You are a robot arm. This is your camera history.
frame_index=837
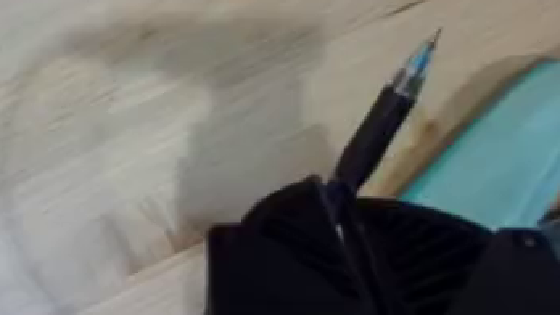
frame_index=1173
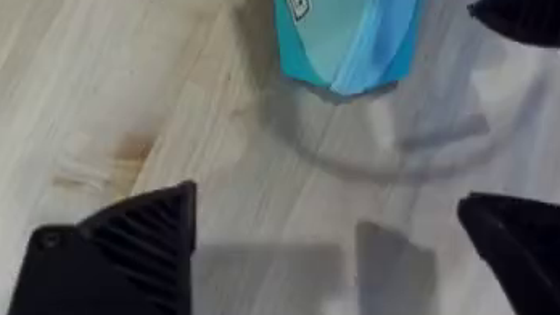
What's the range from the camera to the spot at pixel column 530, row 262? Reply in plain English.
It's about 17.4 cm away.
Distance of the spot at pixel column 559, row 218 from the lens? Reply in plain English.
Roughly 18.5 cm from the viewpoint.
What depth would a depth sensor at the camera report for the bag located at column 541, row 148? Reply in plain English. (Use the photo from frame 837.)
The depth is 36.1 cm.
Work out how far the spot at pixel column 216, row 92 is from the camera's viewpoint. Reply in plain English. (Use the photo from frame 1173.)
Depth: 36.0 cm.
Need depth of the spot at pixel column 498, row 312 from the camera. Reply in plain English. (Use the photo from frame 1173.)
About 35.1 cm from the camera.
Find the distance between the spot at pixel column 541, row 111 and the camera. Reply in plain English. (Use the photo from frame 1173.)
Roughly 38.6 cm.
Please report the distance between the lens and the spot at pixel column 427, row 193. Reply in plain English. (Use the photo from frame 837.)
That's 40.4 cm.
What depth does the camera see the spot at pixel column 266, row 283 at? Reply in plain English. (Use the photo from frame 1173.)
Depth: 33.6 cm.
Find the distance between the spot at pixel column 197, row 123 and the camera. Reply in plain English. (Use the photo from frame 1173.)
Around 35.4 cm.
